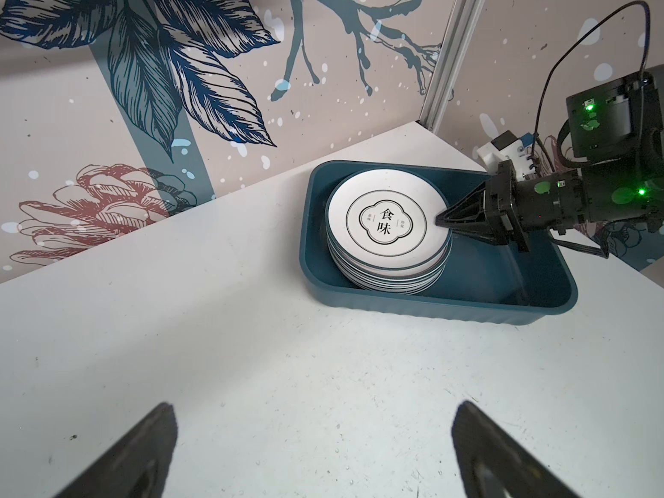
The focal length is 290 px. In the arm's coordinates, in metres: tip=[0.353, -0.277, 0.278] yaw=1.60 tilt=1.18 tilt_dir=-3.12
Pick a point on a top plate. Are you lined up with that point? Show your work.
Top plate: pixel (386, 217)
Going straight down, the gripper lands at: (304, 485)
Offset right in the image ≈ 0.124 m
Offset up in the image ≈ 0.303 m
Image right, in the arm's axes = (cos(yaw), sin(yaw)) = (cos(1.60), sin(1.60)) = (-0.029, 1.000)
Image up, in the arm's axes = (-sin(yaw), cos(yaw)) = (-1.000, -0.029)
Move = offset right × image right + offset up × image up = 0.124 × (-0.029, 1.000) + 0.303 × (-1.000, -0.029) = (-0.307, 0.115) m
New position = tip + move = (0.353, -0.277) + (-0.307, 0.115) = (0.046, -0.162) m
Length of the move = √((-0.307)² + 0.115²) = 0.328 m
Lined up (within 0.02 m)? 0.328 ≥ 0.02, so no
